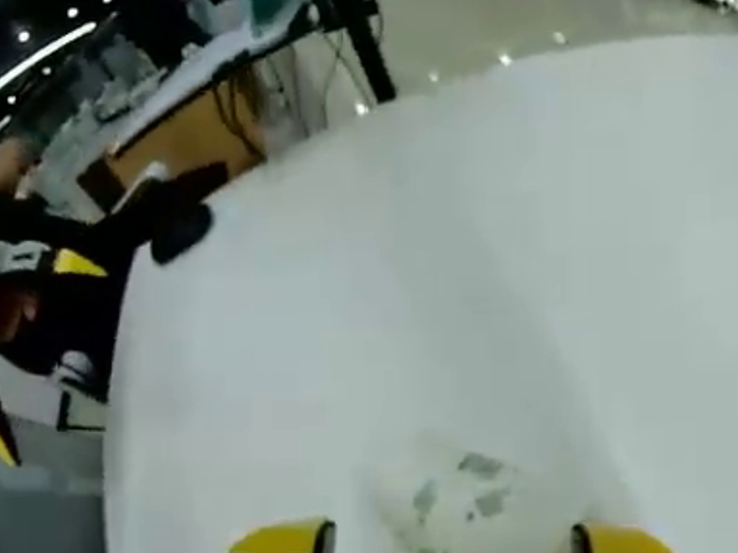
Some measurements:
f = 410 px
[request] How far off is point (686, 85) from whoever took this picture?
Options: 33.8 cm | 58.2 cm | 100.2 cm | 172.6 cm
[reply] 33.8 cm
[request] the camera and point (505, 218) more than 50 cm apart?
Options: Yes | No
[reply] No
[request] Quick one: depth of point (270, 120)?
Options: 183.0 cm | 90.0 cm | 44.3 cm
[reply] 183.0 cm
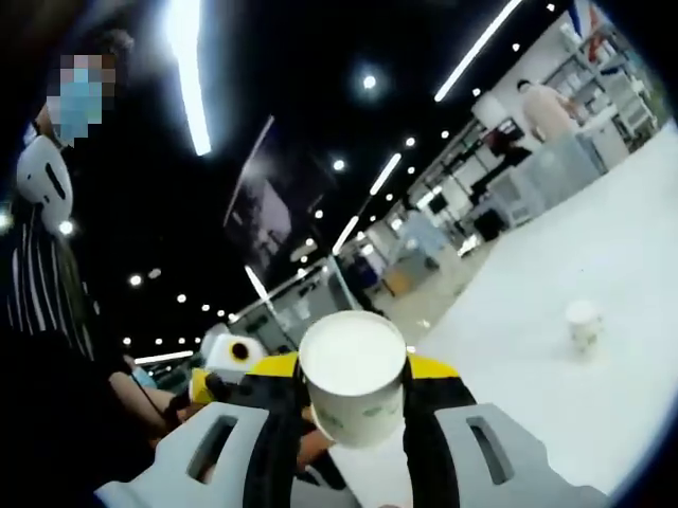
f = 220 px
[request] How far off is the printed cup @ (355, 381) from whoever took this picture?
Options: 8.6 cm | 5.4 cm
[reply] 8.6 cm
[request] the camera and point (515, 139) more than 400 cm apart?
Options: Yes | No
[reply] No
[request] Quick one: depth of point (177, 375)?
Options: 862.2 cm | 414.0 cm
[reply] 414.0 cm
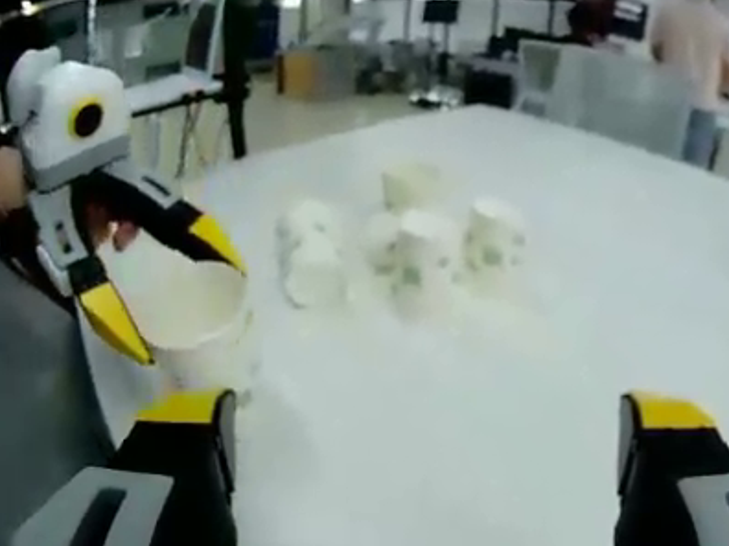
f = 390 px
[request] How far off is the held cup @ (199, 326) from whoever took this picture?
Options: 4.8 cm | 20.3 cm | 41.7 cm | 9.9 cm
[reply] 20.3 cm
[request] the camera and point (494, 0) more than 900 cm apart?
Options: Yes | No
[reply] No
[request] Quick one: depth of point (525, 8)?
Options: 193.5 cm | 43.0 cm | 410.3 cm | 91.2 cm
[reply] 410.3 cm
